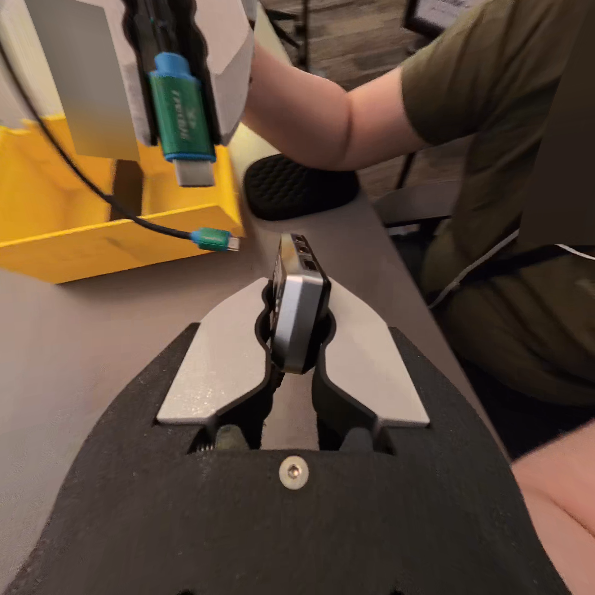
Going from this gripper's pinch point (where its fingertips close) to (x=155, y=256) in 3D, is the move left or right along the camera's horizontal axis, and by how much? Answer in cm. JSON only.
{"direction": "left", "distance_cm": 19.7}

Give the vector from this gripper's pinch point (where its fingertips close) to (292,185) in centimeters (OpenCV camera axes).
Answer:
(-0.7, -16.8, 24.9)

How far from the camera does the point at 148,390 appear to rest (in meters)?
0.069

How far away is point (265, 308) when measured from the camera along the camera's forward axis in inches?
4.01

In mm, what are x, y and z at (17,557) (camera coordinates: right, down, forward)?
(-271, 252, 242)

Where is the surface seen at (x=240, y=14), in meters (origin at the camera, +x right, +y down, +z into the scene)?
(-0.024, -0.119, 0.105)

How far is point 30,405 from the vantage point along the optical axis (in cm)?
29.6

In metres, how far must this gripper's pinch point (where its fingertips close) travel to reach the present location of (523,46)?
0.318

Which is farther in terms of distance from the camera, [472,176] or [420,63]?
[472,176]

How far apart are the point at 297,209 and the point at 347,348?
33.5 cm

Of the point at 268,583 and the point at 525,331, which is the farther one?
the point at 525,331

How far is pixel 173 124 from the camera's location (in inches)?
3.50

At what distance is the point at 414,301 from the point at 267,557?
338 mm

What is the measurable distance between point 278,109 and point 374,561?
0.367m

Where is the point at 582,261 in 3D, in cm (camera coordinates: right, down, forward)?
(27.4, -3.5, 24.1)

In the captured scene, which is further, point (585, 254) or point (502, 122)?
point (502, 122)

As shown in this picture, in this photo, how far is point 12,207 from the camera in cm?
32.5

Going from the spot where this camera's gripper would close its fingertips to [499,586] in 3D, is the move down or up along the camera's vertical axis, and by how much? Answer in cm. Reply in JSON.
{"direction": "down", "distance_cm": 5.2}

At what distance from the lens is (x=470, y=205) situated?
340 millimetres

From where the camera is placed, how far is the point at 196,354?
80mm

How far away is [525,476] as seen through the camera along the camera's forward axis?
0.726ft

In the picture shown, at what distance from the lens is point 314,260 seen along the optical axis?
103 mm

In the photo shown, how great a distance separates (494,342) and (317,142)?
0.374 metres

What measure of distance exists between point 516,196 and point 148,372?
0.383m

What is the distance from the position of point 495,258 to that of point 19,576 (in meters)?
0.420

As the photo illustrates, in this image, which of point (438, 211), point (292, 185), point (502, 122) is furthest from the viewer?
point (438, 211)

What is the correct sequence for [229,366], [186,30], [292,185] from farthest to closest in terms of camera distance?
[292,185] → [186,30] → [229,366]
